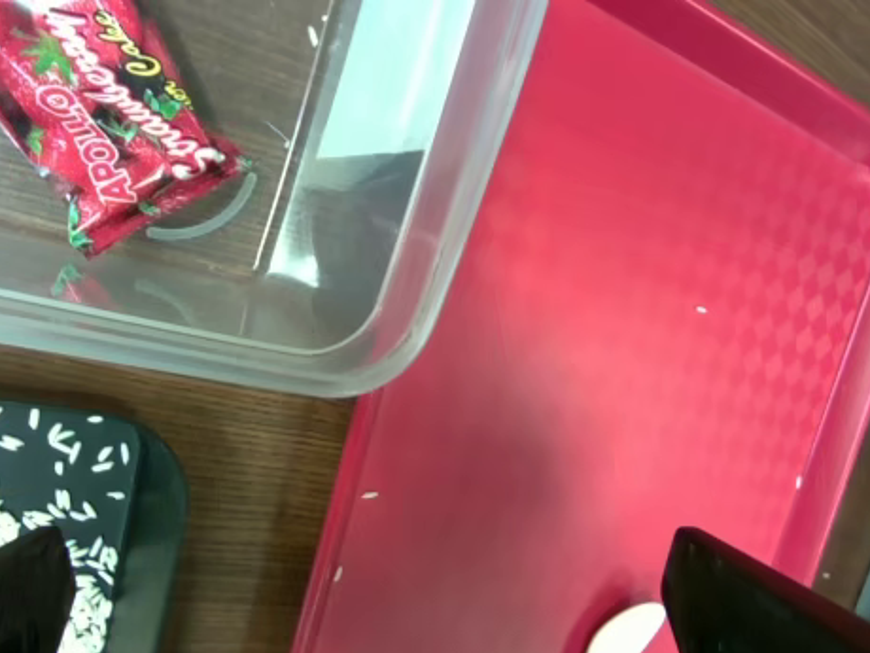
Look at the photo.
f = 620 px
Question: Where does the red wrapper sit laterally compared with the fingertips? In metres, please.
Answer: Just about 0.07 meters left.

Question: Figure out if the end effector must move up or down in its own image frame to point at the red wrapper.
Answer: Go up to aim at the red wrapper.

